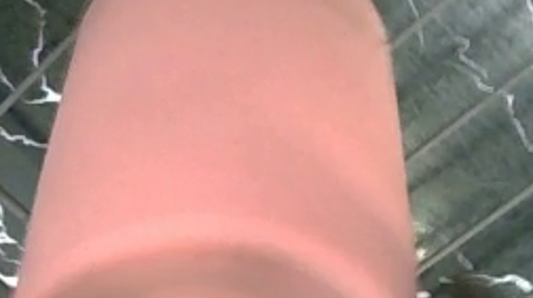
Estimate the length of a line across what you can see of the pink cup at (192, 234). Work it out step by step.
Real span ≈ 5.7 cm
Endpoints: (36, 196), (416, 290)
Span in pixels = √((416 - 36)² + (290 - 196)²) = 391 px
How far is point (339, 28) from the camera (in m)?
0.17
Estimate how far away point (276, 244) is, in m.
0.10
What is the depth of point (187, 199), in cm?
10.3
